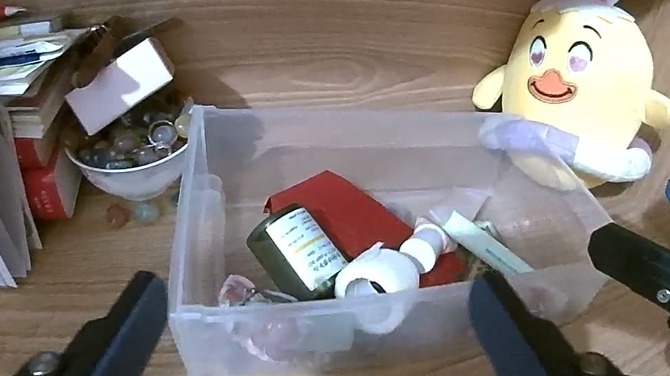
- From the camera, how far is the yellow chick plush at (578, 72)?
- approx. 29.7cm
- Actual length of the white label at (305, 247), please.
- approx. 4.1cm
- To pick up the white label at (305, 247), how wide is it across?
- approx. 2.5cm
